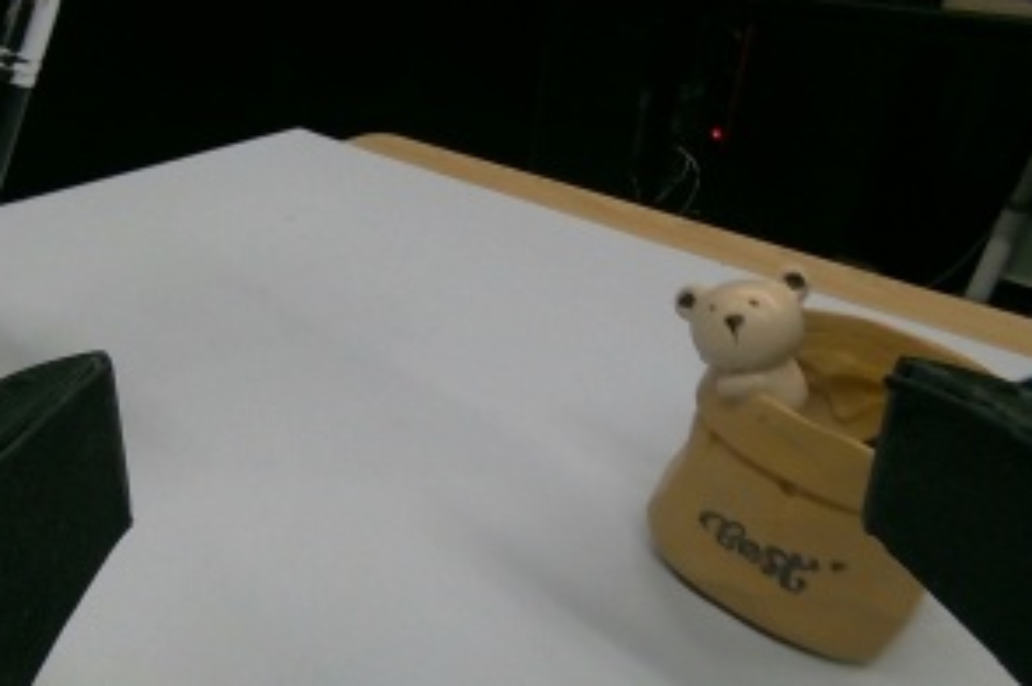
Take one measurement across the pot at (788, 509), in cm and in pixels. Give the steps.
Physical span ≈ 9.7 cm
Edges: (756, 623), (831, 314)
Span in pixels = √((831 − 756)² + (623 − 314)²) = 318 px
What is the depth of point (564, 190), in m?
0.61
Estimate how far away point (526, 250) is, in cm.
46.7
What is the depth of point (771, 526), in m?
0.20
